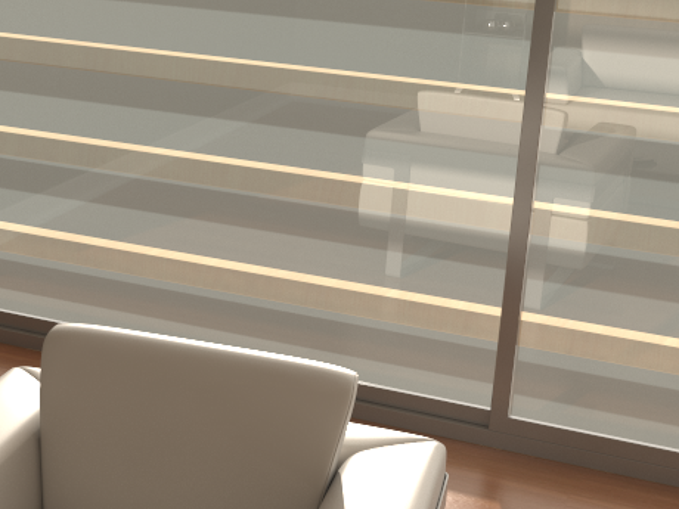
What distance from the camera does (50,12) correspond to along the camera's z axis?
390 centimetres

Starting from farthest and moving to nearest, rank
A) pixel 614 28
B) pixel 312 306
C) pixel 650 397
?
pixel 312 306 → pixel 650 397 → pixel 614 28

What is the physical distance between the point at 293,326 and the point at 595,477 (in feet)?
3.09

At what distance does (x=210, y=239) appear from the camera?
3952 millimetres

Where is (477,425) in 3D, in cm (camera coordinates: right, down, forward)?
(39, 48, 385)

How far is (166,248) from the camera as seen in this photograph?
13.1 feet

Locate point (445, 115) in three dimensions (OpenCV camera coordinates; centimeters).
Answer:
(29, -38, 365)

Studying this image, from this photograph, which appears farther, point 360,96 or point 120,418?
point 360,96

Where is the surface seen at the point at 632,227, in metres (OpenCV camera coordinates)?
(0.76, -0.07, 3.56)

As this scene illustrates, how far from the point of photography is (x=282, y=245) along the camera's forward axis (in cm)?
389

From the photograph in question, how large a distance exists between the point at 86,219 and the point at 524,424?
4.76ft

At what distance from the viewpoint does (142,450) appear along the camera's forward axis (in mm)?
2327

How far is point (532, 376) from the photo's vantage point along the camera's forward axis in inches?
148

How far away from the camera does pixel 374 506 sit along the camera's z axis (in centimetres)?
219

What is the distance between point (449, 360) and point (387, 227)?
42 cm

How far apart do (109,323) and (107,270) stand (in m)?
0.18

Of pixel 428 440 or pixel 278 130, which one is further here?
pixel 278 130

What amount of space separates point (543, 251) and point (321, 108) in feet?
2.40

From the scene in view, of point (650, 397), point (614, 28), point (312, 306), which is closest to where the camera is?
point (614, 28)

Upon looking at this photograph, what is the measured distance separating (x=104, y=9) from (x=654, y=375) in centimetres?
187

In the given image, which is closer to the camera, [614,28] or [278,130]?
[614,28]

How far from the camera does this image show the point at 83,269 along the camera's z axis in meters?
4.11

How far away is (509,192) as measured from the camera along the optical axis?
366cm
